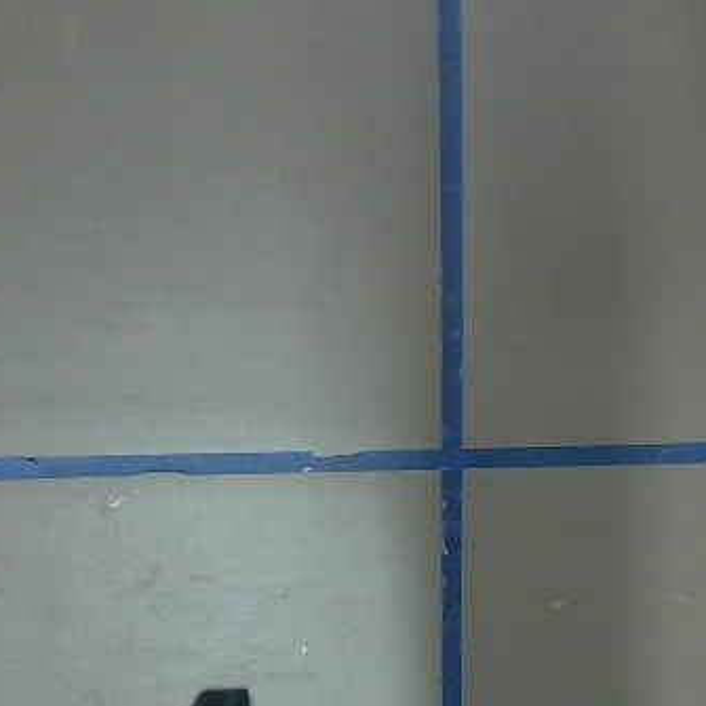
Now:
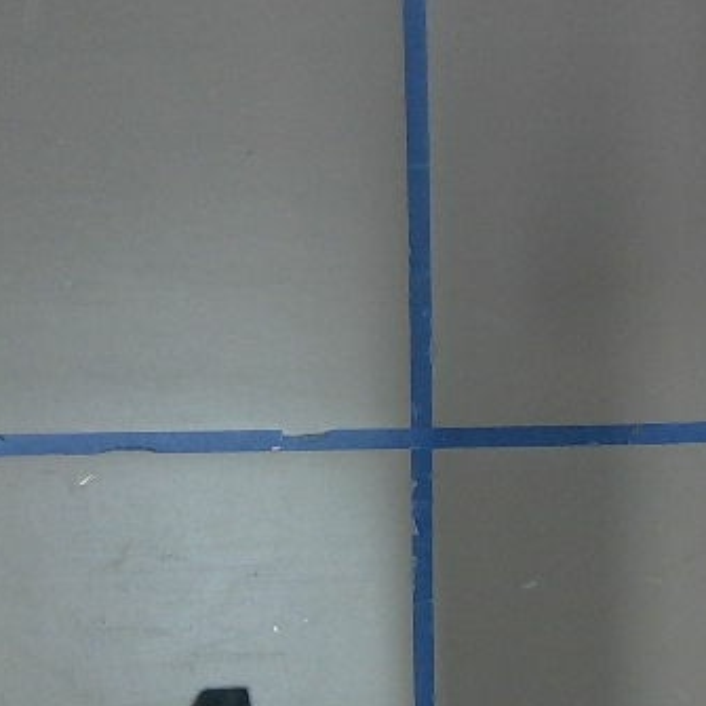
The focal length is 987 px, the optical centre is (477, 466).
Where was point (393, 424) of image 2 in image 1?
[424, 445]
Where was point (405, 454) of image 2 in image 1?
[435, 474]
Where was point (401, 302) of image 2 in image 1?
[432, 324]
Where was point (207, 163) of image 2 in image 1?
[240, 187]
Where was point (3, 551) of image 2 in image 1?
[34, 572]
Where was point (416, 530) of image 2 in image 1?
[445, 550]
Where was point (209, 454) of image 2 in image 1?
[240, 475]
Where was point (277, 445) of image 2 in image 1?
[308, 466]
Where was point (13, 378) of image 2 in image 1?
[46, 400]
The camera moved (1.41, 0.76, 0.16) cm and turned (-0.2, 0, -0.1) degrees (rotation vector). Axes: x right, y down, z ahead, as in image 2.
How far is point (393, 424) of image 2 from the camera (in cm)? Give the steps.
Same point in image 1: (424, 445)
Lens distortion: small
With the camera's turn undone = (424, 445) rotated by (0.2, 0, 0.1) degrees = (424, 441)
Parallax in x = 424 - 393 = 31 px
Pixels from centre = 424 - 477 = -53 px
Depth = (focal length * move right - pixels from centre * move ahead) / parallax = (987 * 1.41 - (-53) * 0.16) / 31 = (1391.67 - (-8.48)) / 31 = 1400.15 / 31 = 45.2 cm
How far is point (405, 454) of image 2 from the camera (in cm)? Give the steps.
Same point in image 1: (435, 474)
Lens distortion: small
With the camera's turn undone = (435, 474) rotated by (0.2, 0, 0.1) degrees = (435, 470)
Parallax in x = 435 - 405 = 30 px
Pixels from centre = 435 - 477 = -42 px
Depth = (focal length * move right - pixels from centre * move ahead) / parallax = (987 * 1.41 - (-42) * 0.16) / 30 = (1391.67 - (-6.72)) / 30 = 1398.39 / 30 = 46.6 cm
